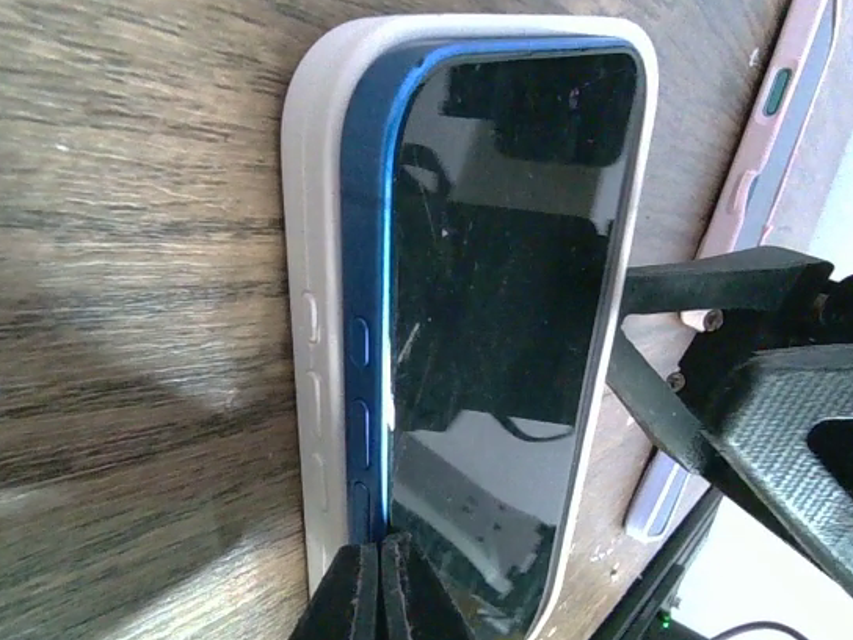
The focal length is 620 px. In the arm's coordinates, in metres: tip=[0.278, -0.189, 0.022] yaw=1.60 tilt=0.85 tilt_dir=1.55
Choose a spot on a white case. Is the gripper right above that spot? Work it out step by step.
White case: at (328, 74)
Where the gripper would land: (307, 531)
Offset right in the picture ≈ 0.003 m
Offset up in the picture ≈ 0.071 m
Picture right, in the arm's axes = (cos(yaw), sin(yaw)) = (cos(1.60), sin(1.60)) = (-0.029, 1.000)
Picture up, in the arm's axes = (-sin(yaw), cos(yaw)) = (-1.000, -0.029)
Move = offset right · picture right + offset up · picture up = 0.003 · (-0.029, 1.000) + 0.071 · (-1.000, -0.029) = (-0.071, 0.001) m
Target = tip + move = (0.278, -0.189) + (-0.071, 0.001) = (0.207, -0.188) m
Length of the move = √((-0.071)² + 0.001²) = 0.071 m
Lined up (within 0.02 m)? 0.071 ≥ 0.02, so no
